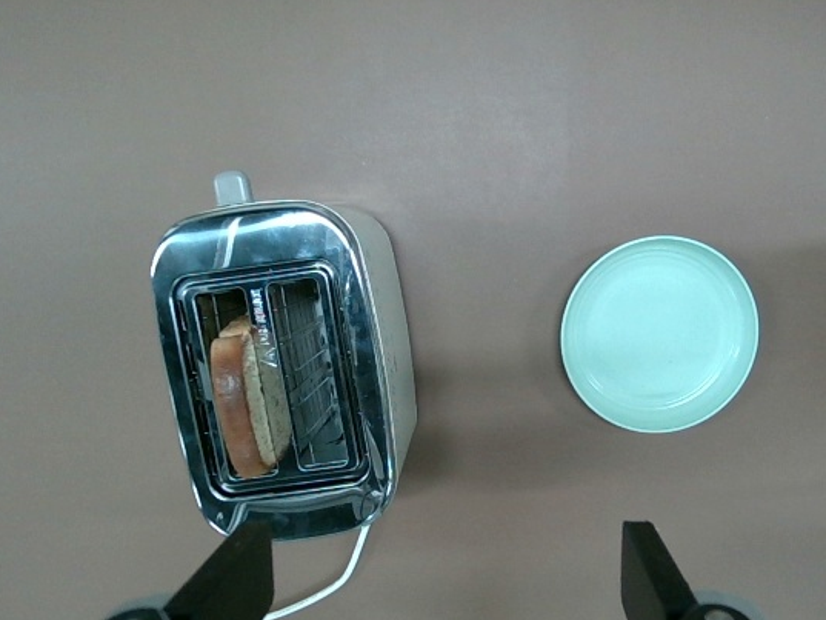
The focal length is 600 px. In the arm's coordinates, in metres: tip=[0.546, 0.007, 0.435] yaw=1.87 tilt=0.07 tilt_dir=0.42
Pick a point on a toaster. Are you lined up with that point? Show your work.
Toaster: at (302, 271)
Going straight down, the gripper lands at: (472, 303)
Gap right in the picture ~ -0.114 m
Gap up in the picture ~ 0.052 m
Picture right, in the arm's axes = (cos(yaw), sin(yaw)) = (cos(1.87), sin(1.87)) = (-0.295, 0.956)
Picture up, in the arm's axes = (-sin(yaw), cos(yaw)) = (-0.956, -0.295)
Move = gap right * picture right + gap up * picture up = -0.114 * (-0.295, 0.956) + 0.052 * (-0.956, -0.295) = (-0.016, -0.124) m
Target = tip + move = (0.546, 0.007) + (-0.016, -0.124) = (0.530, -0.117) m
Length of the move = sqrt((-0.016)**2 + (-0.124)**2) = 0.125 m
Lined up (within 0.02 m)? 0.125 >= 0.02, so no
